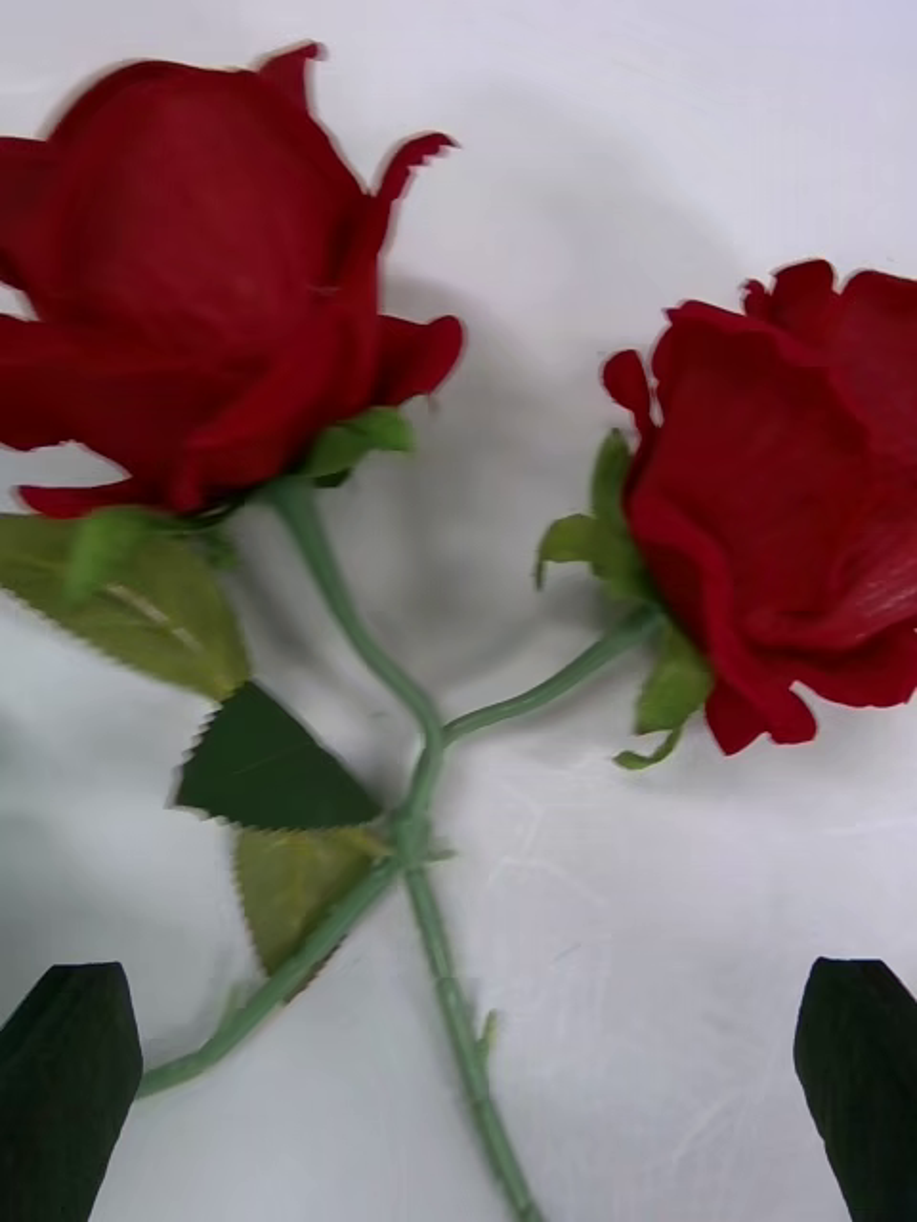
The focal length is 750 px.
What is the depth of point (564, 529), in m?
0.150
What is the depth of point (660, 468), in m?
0.139
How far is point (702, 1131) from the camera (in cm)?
18.7
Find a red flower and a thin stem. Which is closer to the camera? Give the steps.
Red flower: pixel (778, 482), depth ≈ 12.2 cm
Thin stem: pixel (339, 923), depth ≈ 17.7 cm
Compare the depths: 12.2 < 17.7
Closer: red flower
